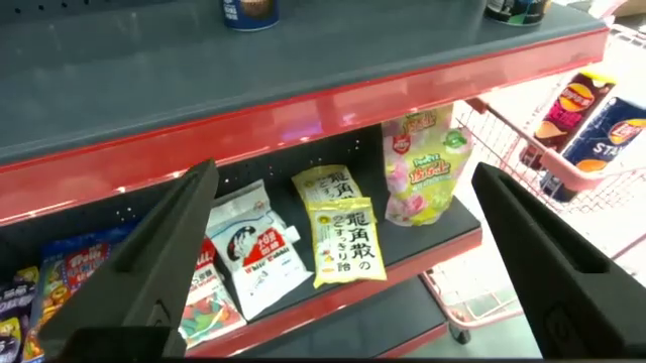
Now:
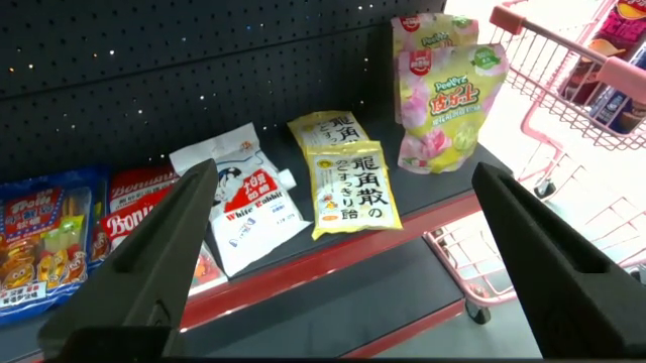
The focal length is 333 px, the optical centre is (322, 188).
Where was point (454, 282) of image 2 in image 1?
[438, 308]
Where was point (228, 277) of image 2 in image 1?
[247, 321]
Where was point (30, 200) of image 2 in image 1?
[84, 254]
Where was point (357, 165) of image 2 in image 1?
[351, 221]
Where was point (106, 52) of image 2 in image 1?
hidden
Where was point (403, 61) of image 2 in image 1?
[387, 143]
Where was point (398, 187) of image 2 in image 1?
[384, 239]
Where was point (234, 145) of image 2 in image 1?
[249, 205]
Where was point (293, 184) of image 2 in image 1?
[297, 237]
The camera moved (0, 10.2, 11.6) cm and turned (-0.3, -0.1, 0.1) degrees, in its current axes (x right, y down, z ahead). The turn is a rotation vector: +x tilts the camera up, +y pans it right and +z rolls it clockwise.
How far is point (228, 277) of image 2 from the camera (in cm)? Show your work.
Same point in image 1: (247, 321)
Lens distortion: small
Corrected for the turn = (247, 321) rotated by (0.3, 0.1, -0.1) degrees = (248, 319)
Disparity in y = 319 − 277 = 42 px
Pixels from centre = 319 − 188 = 131 px
Depth = (focal length × move down − pixels from centre × move ahead) ÷ disparity = (333 × 10.2 − 131 × 11.6) ÷ 42 = (3396.6 − 1519.6) ÷ 42 = 1877 ÷ 42 = 44.7 cm
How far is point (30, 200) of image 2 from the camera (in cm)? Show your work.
Same point in image 1: (84, 254)
Lens distortion: small
Corrected for the turn = (84, 254) rotated by (0.3, 0.1, -0.1) degrees = (85, 253)
Disparity in x = 85 − 30 = 55 px
Pixels from centre = 85 − 322 = -237 px
Depth = (focal length × move right − pixels from centre × move ahead) ÷ disparity = (333 × 0 − (-237) × 11.6) ÷ 55 = (0 − (-2749.2)) ÷ 55 = 2749.2 ÷ 55 = 50.0 cm
